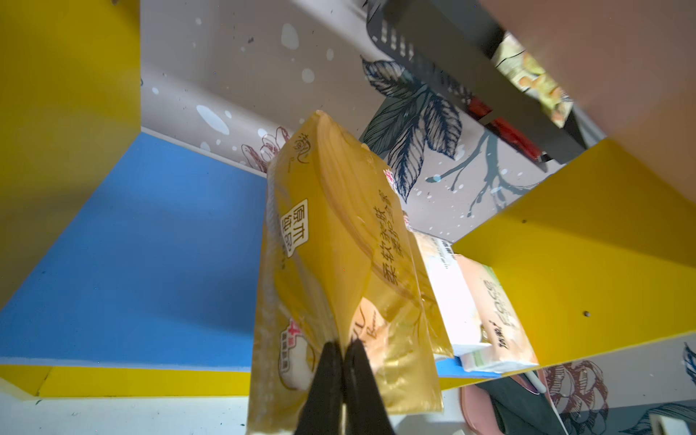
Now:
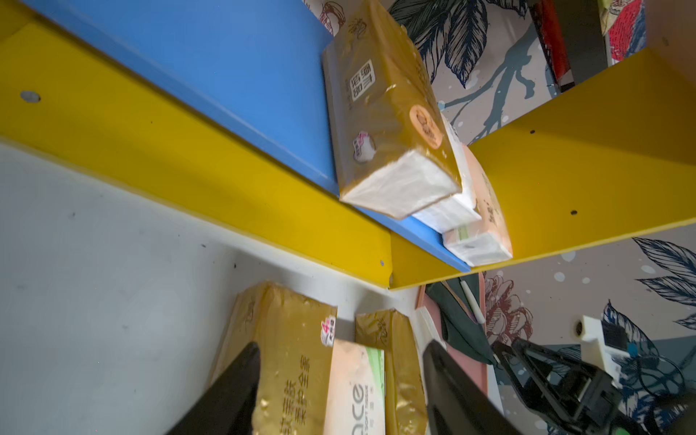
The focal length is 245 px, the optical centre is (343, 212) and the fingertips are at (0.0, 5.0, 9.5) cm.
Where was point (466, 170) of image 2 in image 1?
[465, 294]
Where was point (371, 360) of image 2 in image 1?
out of view
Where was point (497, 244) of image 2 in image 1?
[515, 362]
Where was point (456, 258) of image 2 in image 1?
[481, 373]
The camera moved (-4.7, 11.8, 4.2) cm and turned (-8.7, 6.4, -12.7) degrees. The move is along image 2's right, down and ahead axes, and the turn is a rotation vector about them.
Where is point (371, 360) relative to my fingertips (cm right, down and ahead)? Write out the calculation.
Match in image 1: out of view, so can't triangulate
Depth by eye ≈ 27.1 cm
Right of the camera ≈ 3.1 cm
Down from the camera ≈ 15.3 cm
From the fingertips = (right, down, depth) − fingertips = (3.1, 15.3, 27.1) − (0.0, 5.0, 9.5) = (3.1, 10.3, 17.6) cm
Is that point where the fingertips would close? no
